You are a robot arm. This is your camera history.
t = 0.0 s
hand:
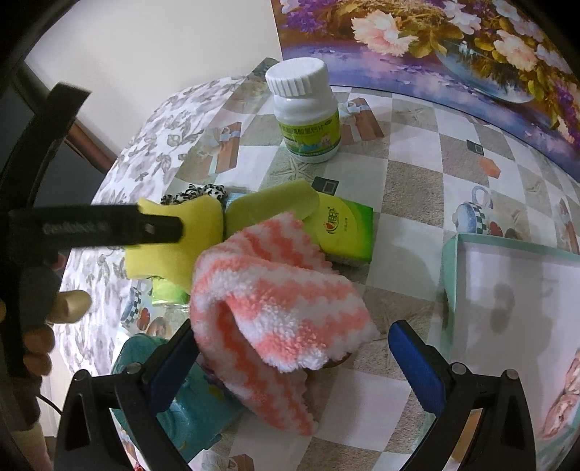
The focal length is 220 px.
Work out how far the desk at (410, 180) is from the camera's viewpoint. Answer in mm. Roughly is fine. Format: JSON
{"estimate_mm": 192}

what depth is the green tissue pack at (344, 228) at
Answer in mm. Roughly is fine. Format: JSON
{"estimate_mm": 159}

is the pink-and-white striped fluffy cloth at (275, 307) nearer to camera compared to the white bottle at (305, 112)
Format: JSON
{"estimate": true}

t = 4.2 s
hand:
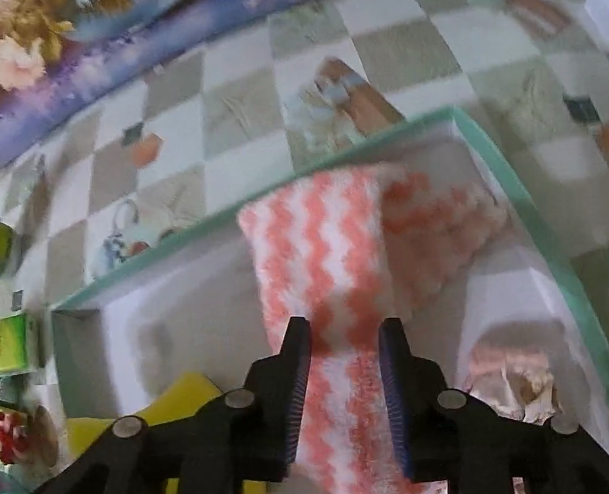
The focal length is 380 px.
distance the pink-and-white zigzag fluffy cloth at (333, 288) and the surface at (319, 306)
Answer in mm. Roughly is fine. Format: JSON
{"estimate_mm": 9}

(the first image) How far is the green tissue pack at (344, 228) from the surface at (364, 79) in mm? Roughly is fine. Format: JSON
{"estimate_mm": 264}

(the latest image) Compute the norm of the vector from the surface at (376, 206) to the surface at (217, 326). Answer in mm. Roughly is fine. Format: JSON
{"estimate_mm": 125}

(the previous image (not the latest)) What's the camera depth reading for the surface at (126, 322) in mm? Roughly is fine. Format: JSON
{"estimate_mm": 204}

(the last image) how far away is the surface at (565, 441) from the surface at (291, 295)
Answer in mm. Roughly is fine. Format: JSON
{"estimate_mm": 108}

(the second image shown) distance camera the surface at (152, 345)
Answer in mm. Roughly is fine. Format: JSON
{"estimate_mm": 222}

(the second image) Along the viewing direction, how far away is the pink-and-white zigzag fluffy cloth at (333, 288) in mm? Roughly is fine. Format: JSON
{"estimate_mm": 137}

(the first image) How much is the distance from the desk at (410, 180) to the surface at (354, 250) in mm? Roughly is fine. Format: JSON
{"estimate_mm": 108}

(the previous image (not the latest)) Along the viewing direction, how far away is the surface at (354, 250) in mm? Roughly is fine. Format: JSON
{"estimate_mm": 156}

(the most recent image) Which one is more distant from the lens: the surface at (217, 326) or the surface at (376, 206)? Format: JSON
{"estimate": "surface at (217, 326)"}

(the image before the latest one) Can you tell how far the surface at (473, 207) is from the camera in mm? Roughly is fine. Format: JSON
{"estimate_mm": 167}

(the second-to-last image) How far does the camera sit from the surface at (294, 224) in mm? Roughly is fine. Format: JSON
{"estimate_mm": 143}

